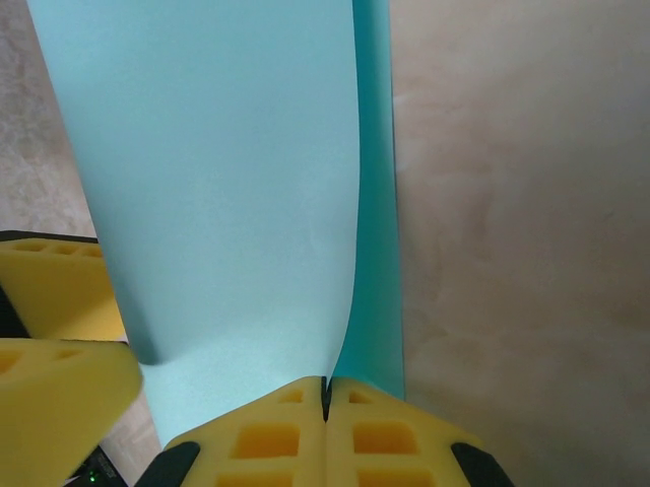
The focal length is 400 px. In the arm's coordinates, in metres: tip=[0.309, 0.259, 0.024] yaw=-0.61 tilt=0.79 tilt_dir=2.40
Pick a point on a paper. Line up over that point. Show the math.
Paper: pixel (210, 112)
Going straight down, the gripper lands at: (361, 374)
Gap right in the picture ≈ -0.034 m
Gap up in the picture ≈ 0.064 m
Picture right, in the arm's axes = (cos(yaw), sin(yaw)) = (cos(-0.61), sin(-0.61)) = (0.820, -0.573)
Picture up, in the arm's axes = (-sin(yaw), cos(yaw)) = (0.573, 0.820)
Move = gap right · picture right + gap up · picture up = -0.034 · (0.820, -0.573) + 0.064 · (0.573, 0.820) = (0.009, 0.072) m
Target = tip + move = (0.309, 0.259) + (0.009, 0.072) = (0.318, 0.331) m
Length of the move = √(0.009² + 0.072²) = 0.073 m
Lined up already (within 0.02 m)? 0.073 ≥ 0.02, so no
